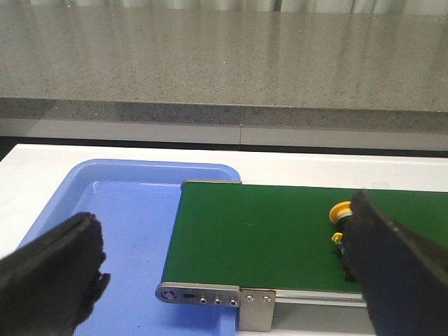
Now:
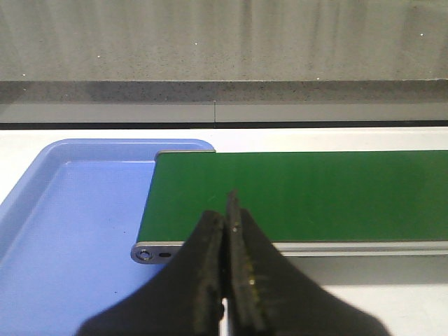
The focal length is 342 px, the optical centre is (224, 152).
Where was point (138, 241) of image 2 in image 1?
[163, 280]
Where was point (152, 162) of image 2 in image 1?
[179, 187]
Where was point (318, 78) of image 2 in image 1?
[348, 106]
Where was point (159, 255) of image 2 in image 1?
[183, 295]
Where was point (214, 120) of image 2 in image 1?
[239, 142]
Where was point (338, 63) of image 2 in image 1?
[370, 88]
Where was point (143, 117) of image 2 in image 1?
[170, 137]
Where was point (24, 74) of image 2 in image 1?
[56, 91]
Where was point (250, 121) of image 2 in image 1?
[276, 145]
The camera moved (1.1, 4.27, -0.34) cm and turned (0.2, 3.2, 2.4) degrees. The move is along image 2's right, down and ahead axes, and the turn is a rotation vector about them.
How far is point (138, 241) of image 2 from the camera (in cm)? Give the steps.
Match in image 1: (163, 280)
Lens distortion: small
Corrected for the turn = (163, 280) rotated by (-0.2, -3.2, -2.4) degrees = (149, 286)
Disparity in y = 286 - 241 = 45 px
Pixels from centre = 286 - 152 = 134 px
Depth = (focal length * move down - pixels from centre * move ahead) / disparity = (342 * 4.27 - 134 * (-0.34)) / 45 = (1460.34 - (-45.56)) / 45 = 1505.9 / 45 = 33.5 cm
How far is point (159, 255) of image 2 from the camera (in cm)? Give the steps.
Match in image 1: (183, 295)
Lens distortion: small
Corrected for the turn = (183, 295) rotated by (-0.2, -3.2, -2.4) degrees = (170, 300)
Disparity in y = 300 - 255 = 45 px
Pixels from centre = 300 - 152 = 148 px
Depth = (focal length * move down - pixels from centre * move ahead) / disparity = (342 * 4.27 - 148 * (-0.34)) / 45 = (1460.34 - (-50.32)) / 45 = 1510.66 / 45 = 33.6 cm
